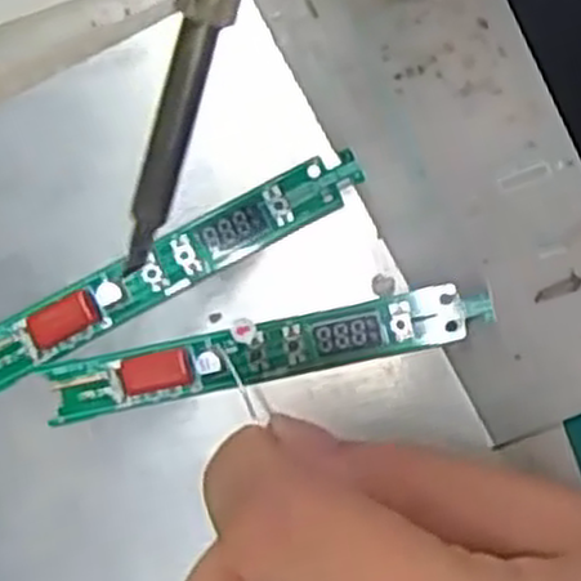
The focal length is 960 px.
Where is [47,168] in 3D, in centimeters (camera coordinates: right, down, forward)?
(-6.4, -3.2, 25.7)

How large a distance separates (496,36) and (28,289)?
141 mm

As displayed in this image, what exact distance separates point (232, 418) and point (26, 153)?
90 mm

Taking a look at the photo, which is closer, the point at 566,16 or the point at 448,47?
the point at 448,47

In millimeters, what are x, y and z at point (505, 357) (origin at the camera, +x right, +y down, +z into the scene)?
(54, 17, 239)

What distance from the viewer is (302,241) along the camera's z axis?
0.244 m

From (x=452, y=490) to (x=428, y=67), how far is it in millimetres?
125

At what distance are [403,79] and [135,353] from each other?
102 millimetres

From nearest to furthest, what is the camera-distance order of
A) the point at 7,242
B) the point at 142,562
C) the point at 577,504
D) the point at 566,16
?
1. the point at 577,504
2. the point at 142,562
3. the point at 7,242
4. the point at 566,16

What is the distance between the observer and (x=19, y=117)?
260 mm

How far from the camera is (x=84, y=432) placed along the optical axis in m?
0.238

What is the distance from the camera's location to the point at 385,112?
0.840 feet

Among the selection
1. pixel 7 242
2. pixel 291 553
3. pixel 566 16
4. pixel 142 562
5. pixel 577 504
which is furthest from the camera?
pixel 566 16

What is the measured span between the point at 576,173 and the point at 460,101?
0.120ft

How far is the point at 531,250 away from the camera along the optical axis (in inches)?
9.59

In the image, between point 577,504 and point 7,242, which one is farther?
point 7,242

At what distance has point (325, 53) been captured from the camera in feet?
0.857

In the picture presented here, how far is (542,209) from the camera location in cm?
24.5

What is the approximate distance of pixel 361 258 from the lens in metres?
0.241

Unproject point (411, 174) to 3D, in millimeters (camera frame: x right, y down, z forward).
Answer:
(32, -31, 251)

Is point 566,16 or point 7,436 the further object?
point 566,16

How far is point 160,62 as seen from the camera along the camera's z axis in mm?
256

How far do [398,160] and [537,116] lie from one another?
0.128 feet
